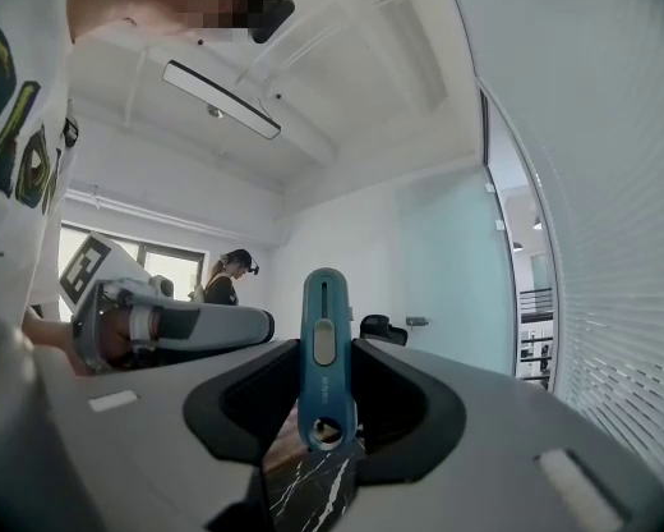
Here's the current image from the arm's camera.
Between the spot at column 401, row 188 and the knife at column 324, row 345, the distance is 214 centimetres.
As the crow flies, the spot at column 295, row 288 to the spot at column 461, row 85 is 288 centimetres.
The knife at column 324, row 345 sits 10 centimetres from the camera.
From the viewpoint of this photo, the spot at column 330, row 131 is 232 centimetres away.
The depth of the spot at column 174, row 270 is 240 centimetres.
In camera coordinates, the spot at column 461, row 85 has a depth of 90 centimetres.
